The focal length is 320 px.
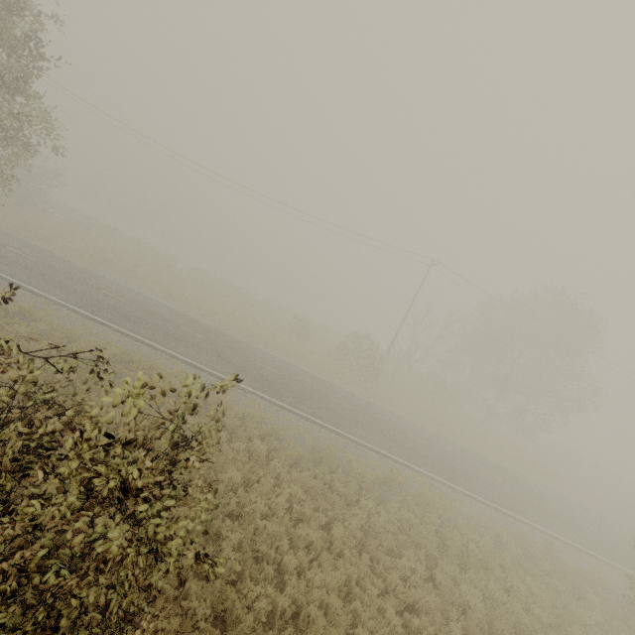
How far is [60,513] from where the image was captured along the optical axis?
301 cm

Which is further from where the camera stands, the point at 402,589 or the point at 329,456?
the point at 329,456

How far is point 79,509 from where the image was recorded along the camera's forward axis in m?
3.04

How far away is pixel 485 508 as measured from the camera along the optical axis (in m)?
15.3

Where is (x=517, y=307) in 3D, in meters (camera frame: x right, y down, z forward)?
(17.10, -0.89, 27.16)

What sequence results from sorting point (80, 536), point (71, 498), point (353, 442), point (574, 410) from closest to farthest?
point (80, 536), point (71, 498), point (353, 442), point (574, 410)

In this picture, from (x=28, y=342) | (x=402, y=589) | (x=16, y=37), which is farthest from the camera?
(x=28, y=342)

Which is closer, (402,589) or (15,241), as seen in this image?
(402,589)

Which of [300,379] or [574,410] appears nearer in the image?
[300,379]

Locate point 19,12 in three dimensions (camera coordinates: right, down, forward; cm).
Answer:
(-860, -880, 916)

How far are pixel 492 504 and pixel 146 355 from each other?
18102 millimetres

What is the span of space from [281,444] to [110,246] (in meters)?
29.6

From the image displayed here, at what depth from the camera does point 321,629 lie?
20.2 ft

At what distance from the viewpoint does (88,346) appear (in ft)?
41.7

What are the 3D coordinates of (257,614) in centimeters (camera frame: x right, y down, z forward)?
(-120, 596, 637)

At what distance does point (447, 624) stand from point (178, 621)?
684 cm

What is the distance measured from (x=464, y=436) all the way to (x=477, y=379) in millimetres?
10016

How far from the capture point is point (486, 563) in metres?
10.9

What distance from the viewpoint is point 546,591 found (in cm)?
1091
